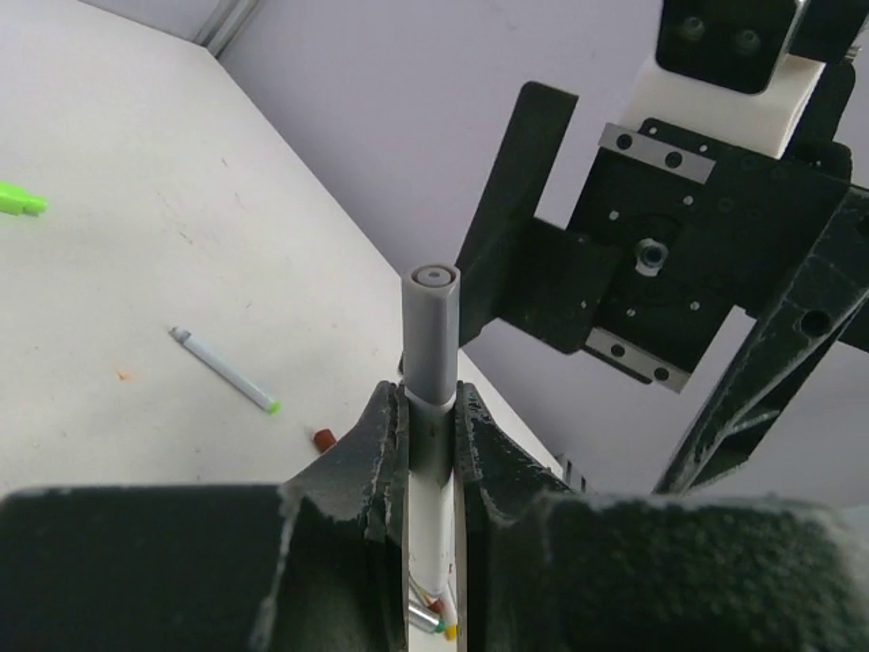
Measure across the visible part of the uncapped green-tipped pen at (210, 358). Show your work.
True size ≈ 8.3 cm
Endpoints: (172, 328), (276, 410)
Apparent size = √((276 − 172)² + (410 − 328)²) = 132 px
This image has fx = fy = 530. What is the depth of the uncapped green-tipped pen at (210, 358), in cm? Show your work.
Depth = focal length × true size ÷ apparent size = 530 × 8.3 ÷ 132 = 33.3 cm
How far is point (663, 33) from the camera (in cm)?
18.5
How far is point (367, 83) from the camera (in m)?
0.663
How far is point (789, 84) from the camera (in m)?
0.178
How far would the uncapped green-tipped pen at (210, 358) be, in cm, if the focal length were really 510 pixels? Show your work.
Depth = focal length × true size ÷ apparent size = 510 × 8.3 ÷ 132 = 32.1 cm
